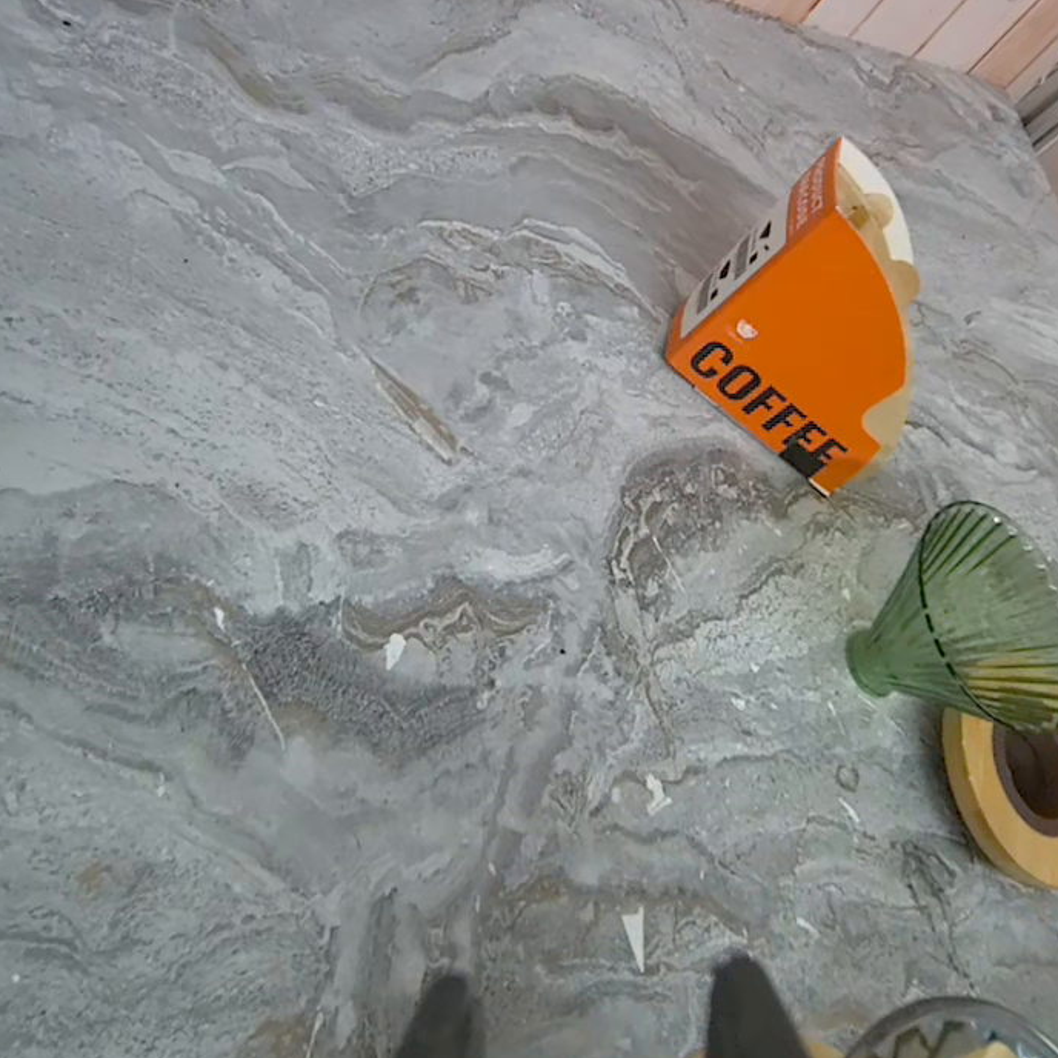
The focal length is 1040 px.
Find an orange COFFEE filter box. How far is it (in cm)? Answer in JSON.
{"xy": [794, 336], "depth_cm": 47.5}
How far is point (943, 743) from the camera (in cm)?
50.6
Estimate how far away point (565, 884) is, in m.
0.38
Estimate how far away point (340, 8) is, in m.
0.50
